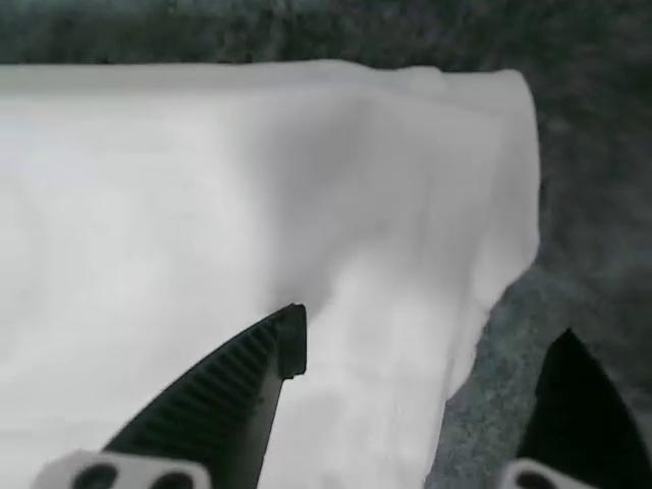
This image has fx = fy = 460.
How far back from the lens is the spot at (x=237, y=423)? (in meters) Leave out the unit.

0.089

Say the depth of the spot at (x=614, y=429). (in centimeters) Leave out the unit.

8.4

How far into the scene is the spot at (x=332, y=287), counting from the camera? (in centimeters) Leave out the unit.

13.4

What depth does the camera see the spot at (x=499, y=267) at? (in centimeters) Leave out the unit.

13.7

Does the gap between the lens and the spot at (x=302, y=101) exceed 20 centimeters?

no

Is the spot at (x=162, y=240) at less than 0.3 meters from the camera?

yes

